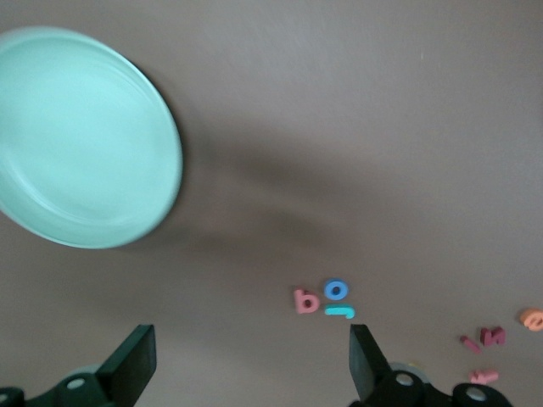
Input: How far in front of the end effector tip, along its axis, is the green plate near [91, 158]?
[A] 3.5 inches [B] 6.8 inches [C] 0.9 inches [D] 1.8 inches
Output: B
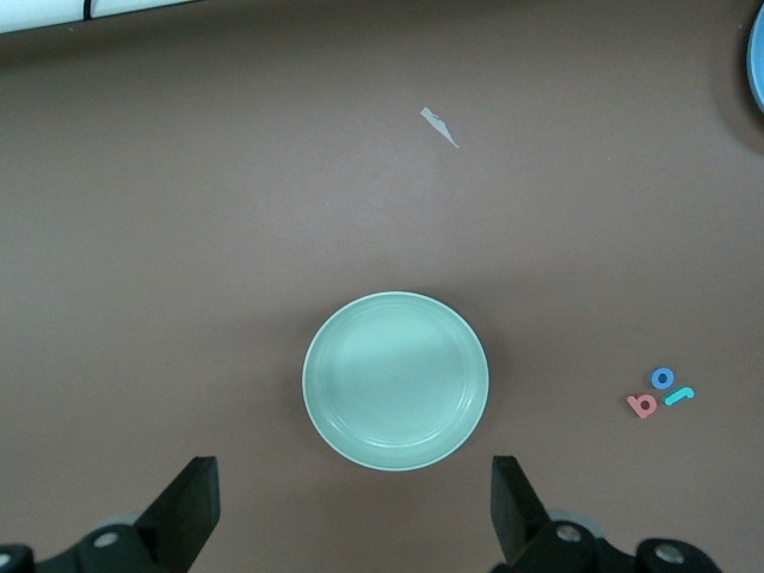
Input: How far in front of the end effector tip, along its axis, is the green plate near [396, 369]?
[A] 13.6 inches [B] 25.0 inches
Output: A
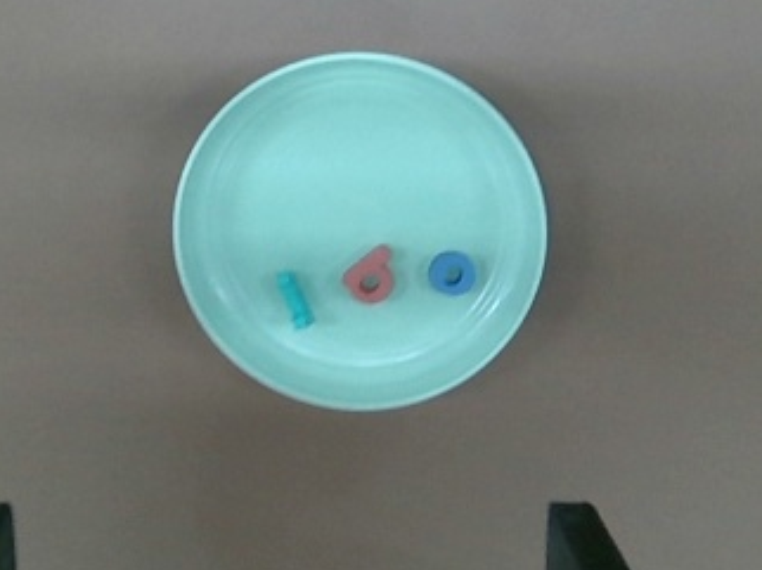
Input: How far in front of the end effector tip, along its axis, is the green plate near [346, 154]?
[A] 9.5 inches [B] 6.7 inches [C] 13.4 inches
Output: C
